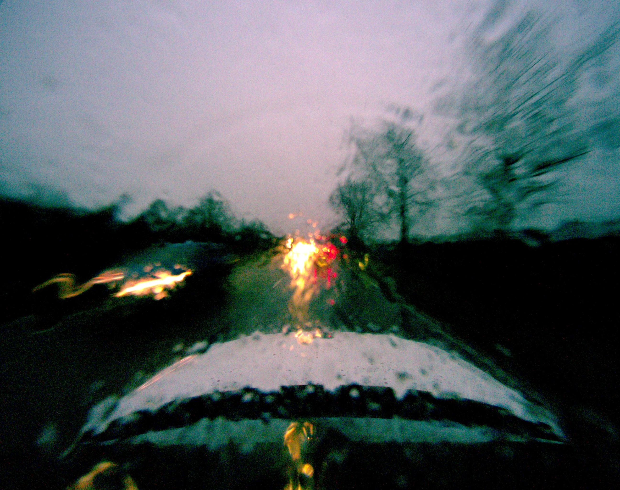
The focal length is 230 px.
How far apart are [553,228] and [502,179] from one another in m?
2.47

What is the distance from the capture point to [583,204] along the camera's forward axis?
5.60 m

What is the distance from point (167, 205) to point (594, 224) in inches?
962

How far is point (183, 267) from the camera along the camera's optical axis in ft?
18.9

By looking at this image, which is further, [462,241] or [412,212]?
[412,212]

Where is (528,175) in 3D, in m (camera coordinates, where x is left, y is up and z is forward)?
(-6.54, 2.05, 7.09)

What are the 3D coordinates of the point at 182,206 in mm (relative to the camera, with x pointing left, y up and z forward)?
(11691, 3266, 20499)

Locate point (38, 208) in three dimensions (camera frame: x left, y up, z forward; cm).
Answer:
(1222, 153, 1028)

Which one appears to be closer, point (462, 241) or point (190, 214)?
point (462, 241)

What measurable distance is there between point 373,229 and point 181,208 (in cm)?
2036

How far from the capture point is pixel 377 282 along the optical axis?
9.52 meters

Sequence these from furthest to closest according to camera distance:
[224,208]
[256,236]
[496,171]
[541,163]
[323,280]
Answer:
[256,236] → [224,208] → [323,280] → [496,171] → [541,163]

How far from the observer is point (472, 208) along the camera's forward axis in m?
9.52

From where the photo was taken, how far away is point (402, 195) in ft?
45.5

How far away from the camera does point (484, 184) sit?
9017mm

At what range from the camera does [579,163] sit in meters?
7.36

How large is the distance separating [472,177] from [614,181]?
3.42 m

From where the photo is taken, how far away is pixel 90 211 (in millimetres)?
11300

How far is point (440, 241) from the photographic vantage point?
39.9 feet

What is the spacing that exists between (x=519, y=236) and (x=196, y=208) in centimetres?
2587

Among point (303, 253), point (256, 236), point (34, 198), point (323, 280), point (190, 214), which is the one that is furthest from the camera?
point (303, 253)

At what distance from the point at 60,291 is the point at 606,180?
56.3 ft

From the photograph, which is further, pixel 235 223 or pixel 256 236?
pixel 256 236
